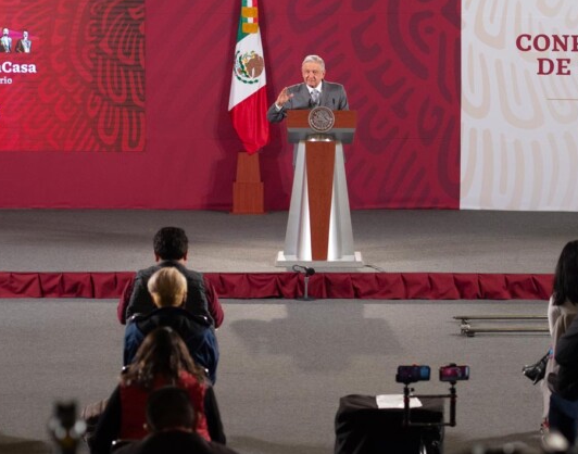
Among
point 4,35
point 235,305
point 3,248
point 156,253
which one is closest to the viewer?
point 156,253

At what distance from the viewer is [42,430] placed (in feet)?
34.2

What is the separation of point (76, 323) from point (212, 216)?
8.90 meters

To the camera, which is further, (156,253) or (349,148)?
(349,148)

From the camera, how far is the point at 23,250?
1904cm

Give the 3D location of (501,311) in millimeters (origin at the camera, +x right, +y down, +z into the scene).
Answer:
(1416, 561, 15716)

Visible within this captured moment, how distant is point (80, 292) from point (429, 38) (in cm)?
910

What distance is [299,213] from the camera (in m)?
17.1

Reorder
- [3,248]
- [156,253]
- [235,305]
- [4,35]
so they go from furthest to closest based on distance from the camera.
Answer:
[4,35] > [3,248] > [235,305] > [156,253]

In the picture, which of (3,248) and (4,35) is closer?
(3,248)

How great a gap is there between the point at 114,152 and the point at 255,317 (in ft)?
32.4

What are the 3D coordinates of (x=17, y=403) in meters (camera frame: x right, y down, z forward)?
(-1.31, 0.85, 11.35)

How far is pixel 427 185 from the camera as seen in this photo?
25.2m

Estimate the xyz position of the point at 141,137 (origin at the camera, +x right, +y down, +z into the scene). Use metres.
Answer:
(-1.56, -0.95, 24.99)

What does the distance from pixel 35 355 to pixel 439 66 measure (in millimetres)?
12218

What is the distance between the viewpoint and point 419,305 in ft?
52.9

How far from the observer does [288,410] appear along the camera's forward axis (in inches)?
439

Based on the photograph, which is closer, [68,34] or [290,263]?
[290,263]

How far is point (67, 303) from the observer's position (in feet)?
53.3

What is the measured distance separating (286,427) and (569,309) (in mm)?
1624

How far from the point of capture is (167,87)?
2495cm

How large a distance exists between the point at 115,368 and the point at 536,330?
9.84 feet

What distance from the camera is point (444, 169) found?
25166 mm
